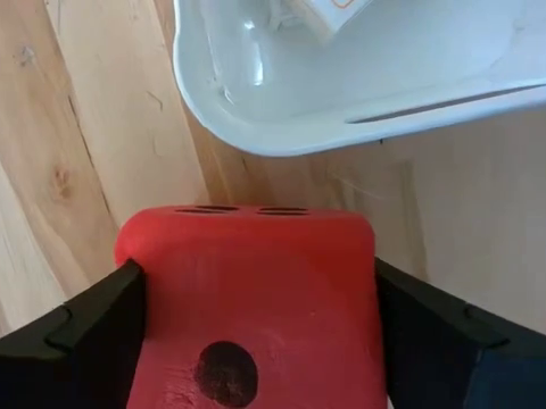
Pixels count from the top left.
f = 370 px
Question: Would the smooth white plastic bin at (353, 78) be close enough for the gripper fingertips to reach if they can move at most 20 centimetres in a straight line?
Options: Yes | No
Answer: Yes

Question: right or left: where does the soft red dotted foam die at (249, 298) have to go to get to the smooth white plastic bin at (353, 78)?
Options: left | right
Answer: right

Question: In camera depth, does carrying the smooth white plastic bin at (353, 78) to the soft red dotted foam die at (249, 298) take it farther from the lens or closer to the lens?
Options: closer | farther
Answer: closer

